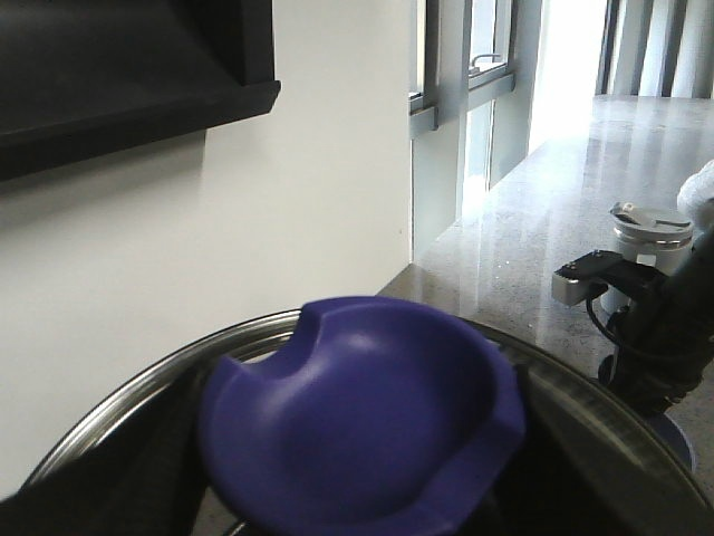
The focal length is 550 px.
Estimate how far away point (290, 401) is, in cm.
10.8
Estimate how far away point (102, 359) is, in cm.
39.3
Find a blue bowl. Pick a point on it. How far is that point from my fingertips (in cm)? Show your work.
Where the fingertips would meet: pixel (355, 402), depth ≈ 11.6 cm
Blue bowl: pixel (380, 423), depth ≈ 10.6 cm
Ahead = object depth − fingertip depth = 10.6 − 11.6 = -1.0 cm
Right of the fingertips ≈ 0.5 cm
Down from the fingertips ≈ 0.1 cm
Total distance = √(ahead² + right² + down²) = √((-1.0)² + 0.5² + 0.1²) = 1.1 cm
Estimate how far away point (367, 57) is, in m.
0.641
